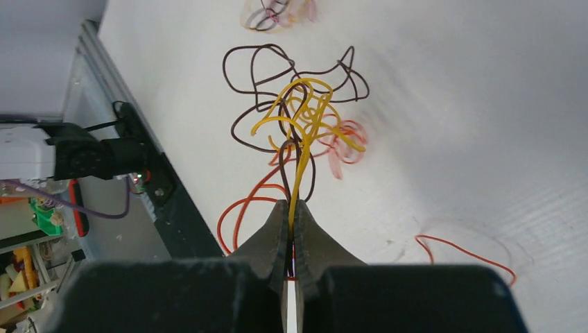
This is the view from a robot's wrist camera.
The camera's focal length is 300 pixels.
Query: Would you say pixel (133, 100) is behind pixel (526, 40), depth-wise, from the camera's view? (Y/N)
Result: Y.
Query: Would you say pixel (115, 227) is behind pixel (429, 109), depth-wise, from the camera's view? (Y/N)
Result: Y.
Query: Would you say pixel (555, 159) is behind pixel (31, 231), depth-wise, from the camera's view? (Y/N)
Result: N.
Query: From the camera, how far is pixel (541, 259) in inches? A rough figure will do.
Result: About 9 inches.
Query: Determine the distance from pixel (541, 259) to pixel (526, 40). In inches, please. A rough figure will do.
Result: About 7 inches.
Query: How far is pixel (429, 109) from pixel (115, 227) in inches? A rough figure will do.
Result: About 27 inches.
